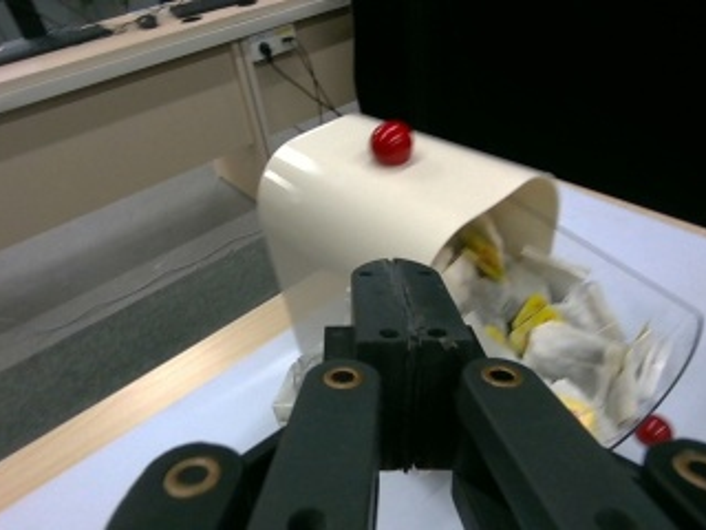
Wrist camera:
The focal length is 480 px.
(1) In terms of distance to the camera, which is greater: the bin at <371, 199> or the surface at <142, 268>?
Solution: surface at <142, 268>
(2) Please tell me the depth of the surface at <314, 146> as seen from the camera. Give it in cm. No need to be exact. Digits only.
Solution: 31
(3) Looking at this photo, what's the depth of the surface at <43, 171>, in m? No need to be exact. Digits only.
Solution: 1.35
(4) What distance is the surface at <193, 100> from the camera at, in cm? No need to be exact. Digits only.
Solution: 151
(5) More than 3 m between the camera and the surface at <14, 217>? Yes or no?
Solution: No.
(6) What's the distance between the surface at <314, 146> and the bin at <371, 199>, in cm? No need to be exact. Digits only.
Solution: 8
